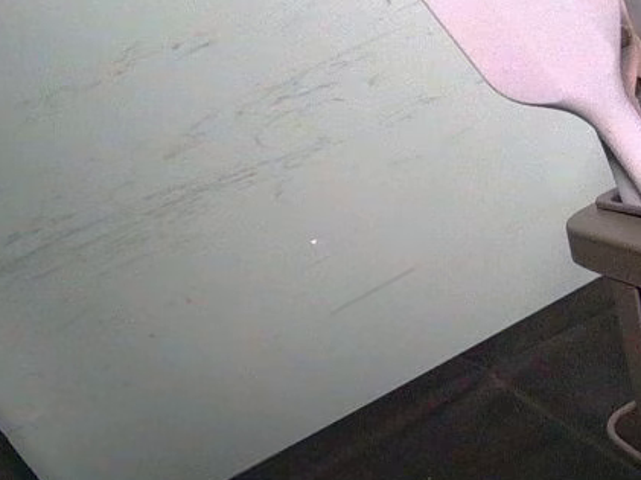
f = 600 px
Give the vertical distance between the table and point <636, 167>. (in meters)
Point <636, 167> is 0.219 m above the table.
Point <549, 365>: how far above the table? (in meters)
Point <549, 365> is 0.000 m above the table.
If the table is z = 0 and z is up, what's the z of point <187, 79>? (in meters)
Measured up from the table, point <187, 79> is at 0.194 m.
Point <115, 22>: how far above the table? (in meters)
Relative to the table, the height of point <115, 22> is 0.263 m.
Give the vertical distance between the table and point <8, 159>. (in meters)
Relative to the table, the height of point <8, 159> is 0.183 m.
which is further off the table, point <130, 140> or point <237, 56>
The one that's higher is point <237, 56>.
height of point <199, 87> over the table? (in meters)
Measured up from the table, point <199, 87> is at 0.184 m.
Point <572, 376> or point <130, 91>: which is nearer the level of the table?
The one that's lower is point <572, 376>.
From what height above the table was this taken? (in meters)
The lens's height over the table is 0.313 m.
